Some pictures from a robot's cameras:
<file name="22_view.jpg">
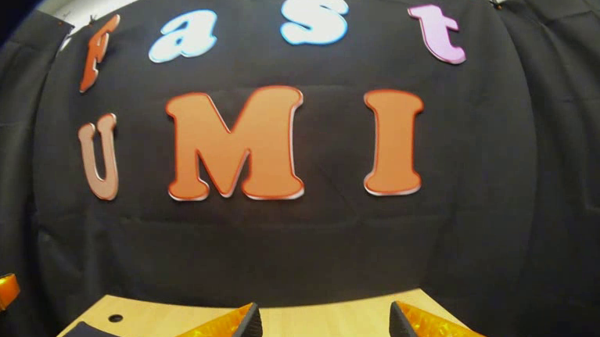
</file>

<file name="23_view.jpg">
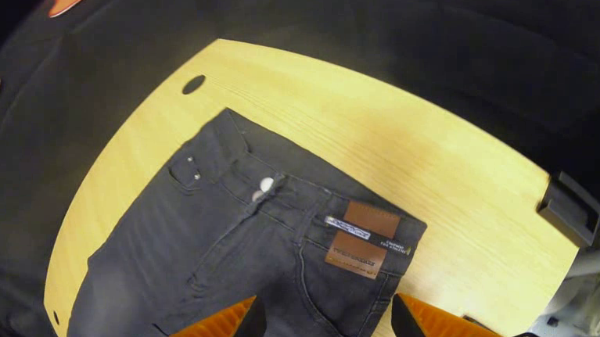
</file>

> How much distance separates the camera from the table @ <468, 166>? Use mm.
202 mm
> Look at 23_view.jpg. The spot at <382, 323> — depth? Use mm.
161 mm
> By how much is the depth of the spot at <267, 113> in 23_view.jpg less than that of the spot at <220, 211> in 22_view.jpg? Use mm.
359 mm
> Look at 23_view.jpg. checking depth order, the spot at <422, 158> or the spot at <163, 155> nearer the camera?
the spot at <422, 158>
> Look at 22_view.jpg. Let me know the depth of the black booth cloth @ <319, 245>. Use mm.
682 mm
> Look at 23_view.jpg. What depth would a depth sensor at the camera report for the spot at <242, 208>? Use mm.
249 mm
